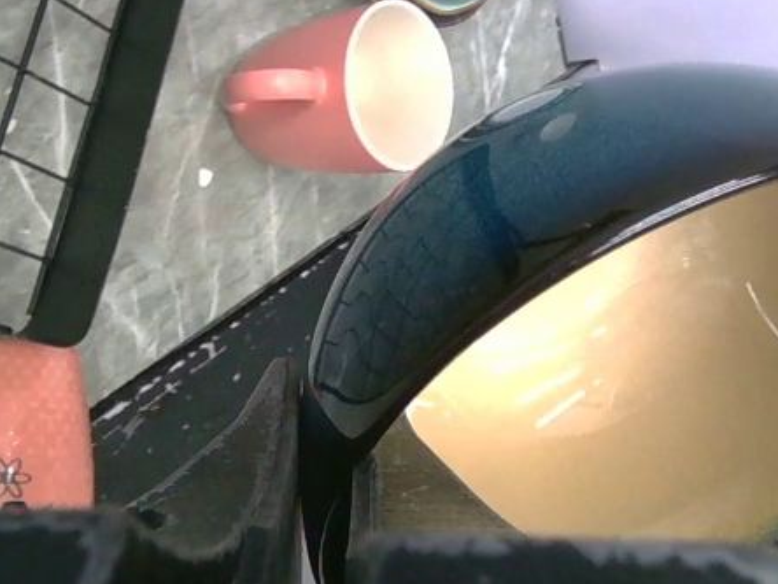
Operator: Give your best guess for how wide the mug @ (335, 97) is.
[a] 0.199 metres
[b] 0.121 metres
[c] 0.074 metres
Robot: c
